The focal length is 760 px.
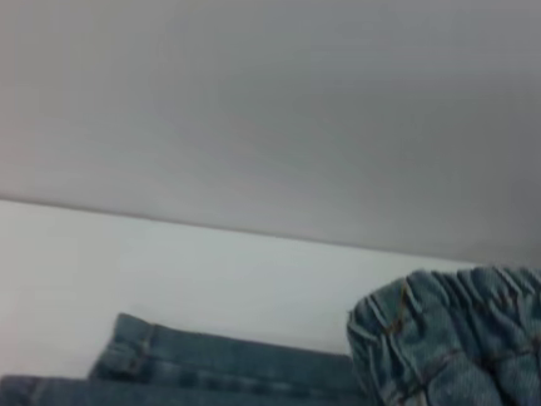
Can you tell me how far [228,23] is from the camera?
295 mm

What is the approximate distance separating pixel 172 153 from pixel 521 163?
169mm

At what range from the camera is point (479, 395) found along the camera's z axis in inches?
9.00

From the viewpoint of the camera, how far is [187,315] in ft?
1.22

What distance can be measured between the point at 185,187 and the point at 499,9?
0.20 metres

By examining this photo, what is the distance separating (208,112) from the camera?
1.119 ft

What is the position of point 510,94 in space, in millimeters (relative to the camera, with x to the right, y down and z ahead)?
(86, -39, 267)

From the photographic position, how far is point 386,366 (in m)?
0.24

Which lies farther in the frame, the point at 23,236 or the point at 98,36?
the point at 23,236

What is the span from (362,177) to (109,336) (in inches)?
5.71

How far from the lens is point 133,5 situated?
1.012 feet

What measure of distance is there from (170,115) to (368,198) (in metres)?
0.10

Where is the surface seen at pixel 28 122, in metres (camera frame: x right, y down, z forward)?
(-0.125, -0.042, 0.403)

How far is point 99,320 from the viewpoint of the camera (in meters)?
0.38

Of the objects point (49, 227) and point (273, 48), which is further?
point (49, 227)

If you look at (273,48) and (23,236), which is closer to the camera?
(273,48)

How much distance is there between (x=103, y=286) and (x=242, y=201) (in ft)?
0.28

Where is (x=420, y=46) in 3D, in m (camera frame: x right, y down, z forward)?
(0.054, -0.056, 0.267)

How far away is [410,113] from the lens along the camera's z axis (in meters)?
0.29

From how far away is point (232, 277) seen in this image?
0.38 metres
